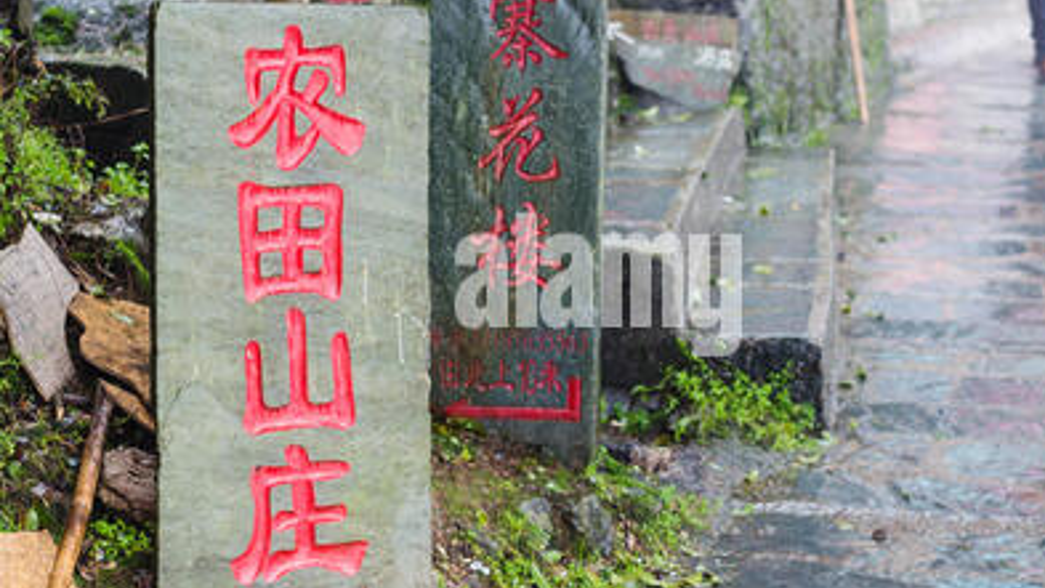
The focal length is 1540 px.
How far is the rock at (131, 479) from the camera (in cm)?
498.0
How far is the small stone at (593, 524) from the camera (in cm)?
589.8
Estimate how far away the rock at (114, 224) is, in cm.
609.4
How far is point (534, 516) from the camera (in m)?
5.83
